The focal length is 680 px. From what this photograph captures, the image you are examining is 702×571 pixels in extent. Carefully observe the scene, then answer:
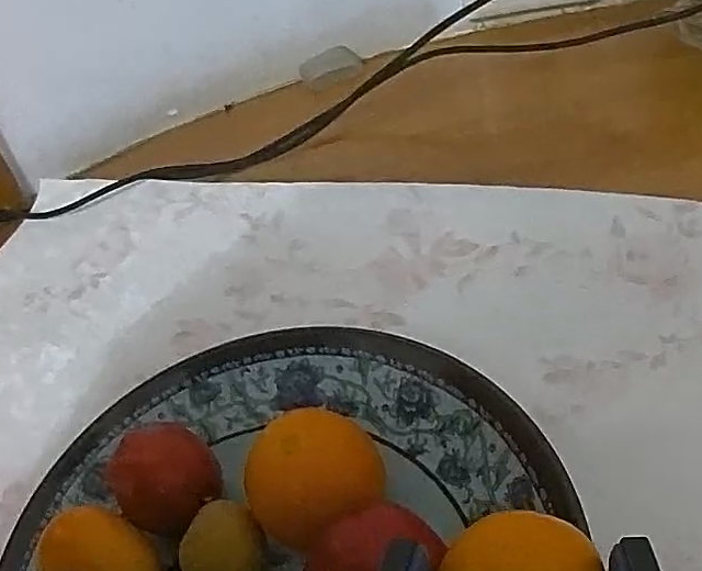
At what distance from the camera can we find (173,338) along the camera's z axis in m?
0.265

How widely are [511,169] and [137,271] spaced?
0.588ft

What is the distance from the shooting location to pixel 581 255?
22.8 centimetres

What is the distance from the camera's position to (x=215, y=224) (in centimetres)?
32.6

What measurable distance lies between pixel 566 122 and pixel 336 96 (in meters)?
0.153

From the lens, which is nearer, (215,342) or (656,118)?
(215,342)

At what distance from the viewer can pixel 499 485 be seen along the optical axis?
15.7 centimetres

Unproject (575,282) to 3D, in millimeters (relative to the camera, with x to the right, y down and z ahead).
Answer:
(75, -2, 219)

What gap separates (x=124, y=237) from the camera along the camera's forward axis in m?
0.346

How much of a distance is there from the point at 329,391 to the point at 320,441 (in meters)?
0.043

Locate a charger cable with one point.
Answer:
(359, 97)

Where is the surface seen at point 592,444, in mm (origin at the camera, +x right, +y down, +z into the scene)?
(64, 42, 169)

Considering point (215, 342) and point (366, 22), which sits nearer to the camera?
point (215, 342)

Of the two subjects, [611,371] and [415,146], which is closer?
[611,371]

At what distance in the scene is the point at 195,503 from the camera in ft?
0.560

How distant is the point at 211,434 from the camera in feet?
0.681

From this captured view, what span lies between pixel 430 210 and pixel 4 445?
20.4 cm

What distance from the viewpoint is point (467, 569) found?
0.107 meters
